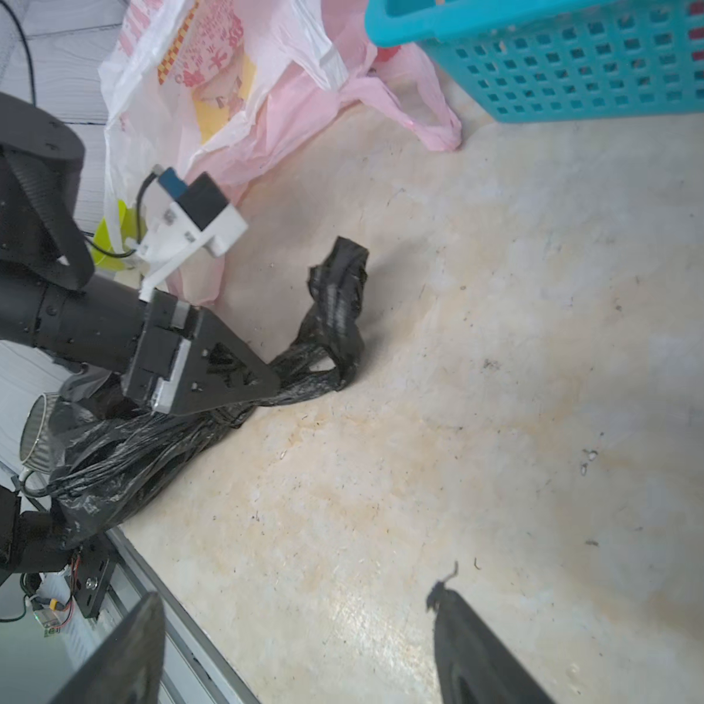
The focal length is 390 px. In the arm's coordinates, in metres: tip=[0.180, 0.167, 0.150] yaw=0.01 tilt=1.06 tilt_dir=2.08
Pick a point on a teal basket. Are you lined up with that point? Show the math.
Teal basket: pixel (545, 60)
Spot straight below the gripper: (489, 578)
Gap right in the image ≈ 0.079 m
Gap up in the image ≈ 0.205 m
Image right, in the arm's axes = (cos(yaw), sin(yaw)) = (cos(0.01), sin(0.01)) = (1.000, 0.010)
Image up, in the arm's axes = (-sin(yaw), cos(yaw)) = (-0.010, 1.000)
Move = gap right * image right + gap up * image up = 0.079 * (1.000, 0.010) + 0.205 * (-0.010, 1.000) = (0.077, 0.206) m
New position = tip + move = (0.180, 0.167) + (0.077, 0.206) = (0.257, 0.373) m
Length of the move = sqrt(0.077^2 + 0.206^2) = 0.220 m
Lined up (within 0.02 m)? 0.220 >= 0.02, so no
